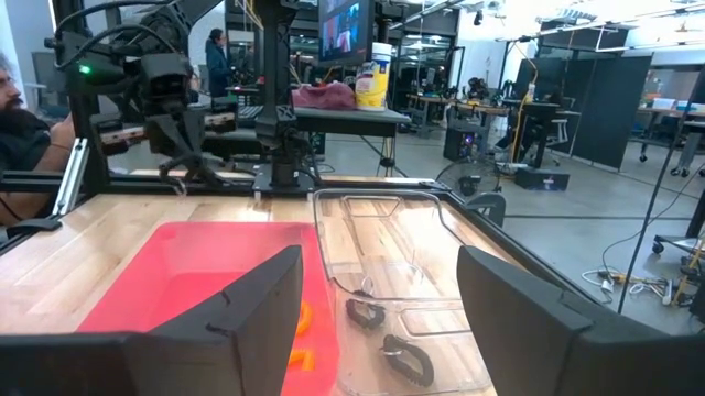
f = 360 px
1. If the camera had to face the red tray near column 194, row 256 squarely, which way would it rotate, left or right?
Left.
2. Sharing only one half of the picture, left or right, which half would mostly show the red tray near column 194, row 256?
Left.
